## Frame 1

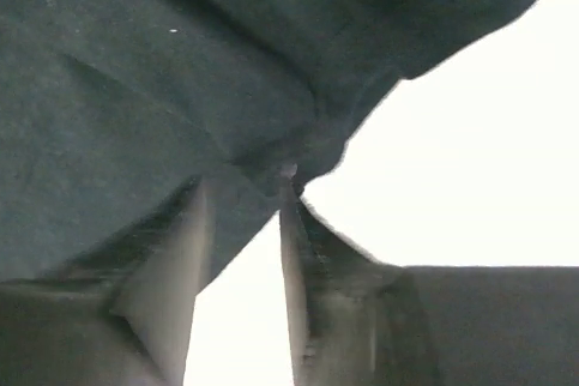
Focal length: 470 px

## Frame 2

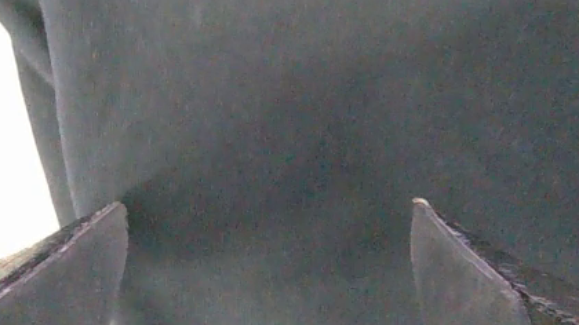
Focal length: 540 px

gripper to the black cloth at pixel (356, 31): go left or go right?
right
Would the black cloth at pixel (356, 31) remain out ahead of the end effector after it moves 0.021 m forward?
yes
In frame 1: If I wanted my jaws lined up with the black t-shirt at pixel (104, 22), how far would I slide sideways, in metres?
left by 0.039 m
